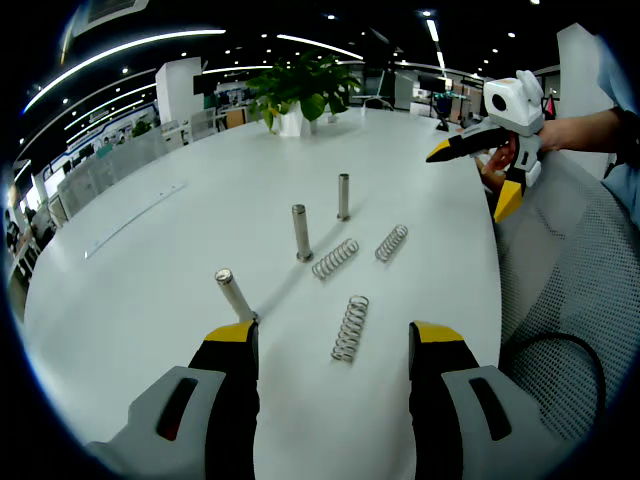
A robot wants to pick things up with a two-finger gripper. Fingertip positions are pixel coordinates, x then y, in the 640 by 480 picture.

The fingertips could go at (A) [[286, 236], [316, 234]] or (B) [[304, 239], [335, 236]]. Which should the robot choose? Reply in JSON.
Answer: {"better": "A", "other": "finger_hits_object"}

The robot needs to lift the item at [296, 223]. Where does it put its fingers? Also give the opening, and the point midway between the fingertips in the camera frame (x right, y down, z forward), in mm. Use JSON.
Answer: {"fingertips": [[274, 240], [328, 232]], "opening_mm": 50, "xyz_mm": [-24, 2, 191]}

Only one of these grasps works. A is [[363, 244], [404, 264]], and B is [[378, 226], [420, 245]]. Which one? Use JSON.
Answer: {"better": "B", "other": "slips"}

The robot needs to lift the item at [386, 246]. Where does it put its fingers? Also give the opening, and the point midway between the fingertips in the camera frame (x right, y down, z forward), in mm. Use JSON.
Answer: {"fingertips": [[379, 227], [417, 247]], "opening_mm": 51, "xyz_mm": [77, 4, 226]}

